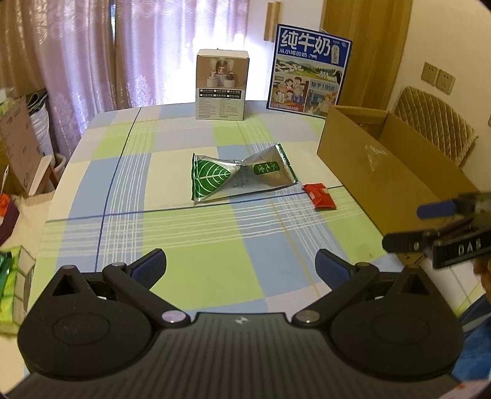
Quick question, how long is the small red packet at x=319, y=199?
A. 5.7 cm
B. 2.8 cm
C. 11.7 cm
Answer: A
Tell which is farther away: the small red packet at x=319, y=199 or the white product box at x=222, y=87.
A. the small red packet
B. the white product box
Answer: B
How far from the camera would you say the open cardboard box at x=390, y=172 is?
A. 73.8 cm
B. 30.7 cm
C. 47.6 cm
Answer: B
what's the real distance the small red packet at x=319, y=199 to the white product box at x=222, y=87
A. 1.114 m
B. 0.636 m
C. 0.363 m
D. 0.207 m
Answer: C
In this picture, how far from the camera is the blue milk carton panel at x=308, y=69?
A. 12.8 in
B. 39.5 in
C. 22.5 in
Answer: C
